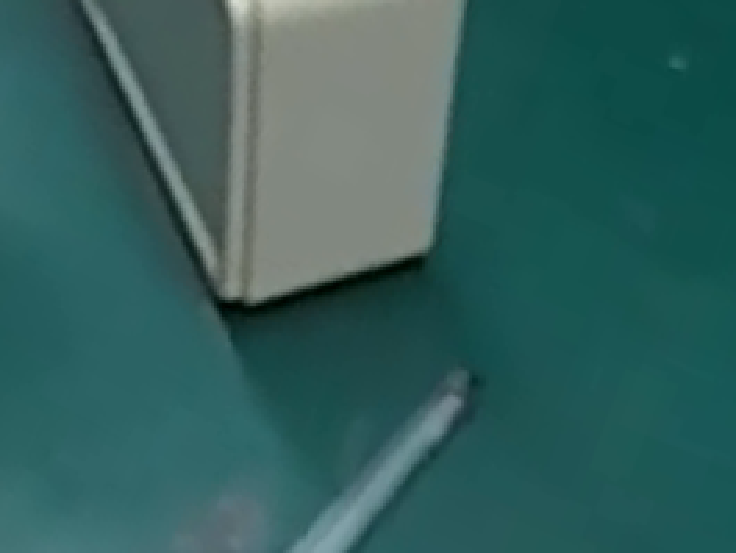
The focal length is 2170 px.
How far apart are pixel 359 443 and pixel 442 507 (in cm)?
2.5

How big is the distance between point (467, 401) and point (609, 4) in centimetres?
15.3

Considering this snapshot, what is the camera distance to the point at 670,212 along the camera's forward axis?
0.536 meters

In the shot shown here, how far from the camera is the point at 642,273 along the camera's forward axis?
20.61 inches

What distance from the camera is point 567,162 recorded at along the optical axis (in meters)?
0.546

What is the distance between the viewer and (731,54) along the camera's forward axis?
23.37 inches

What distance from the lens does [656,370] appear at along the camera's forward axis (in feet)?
1.661

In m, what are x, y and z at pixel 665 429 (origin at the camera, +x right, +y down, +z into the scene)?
(0.067, 0.034, 0.496)

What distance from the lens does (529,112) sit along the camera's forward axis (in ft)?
1.828

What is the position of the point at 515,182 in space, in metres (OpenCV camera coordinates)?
(0.037, -0.024, 0.541)

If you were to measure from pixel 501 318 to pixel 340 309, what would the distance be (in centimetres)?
3.9

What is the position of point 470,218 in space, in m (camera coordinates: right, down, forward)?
(0.025, -0.014, 0.533)

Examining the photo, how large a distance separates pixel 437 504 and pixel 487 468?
15mm

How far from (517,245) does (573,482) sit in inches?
2.65

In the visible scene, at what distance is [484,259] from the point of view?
1.725 feet

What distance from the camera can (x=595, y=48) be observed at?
0.586 metres

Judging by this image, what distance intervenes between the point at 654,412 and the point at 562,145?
83mm

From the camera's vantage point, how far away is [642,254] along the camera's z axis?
528 millimetres
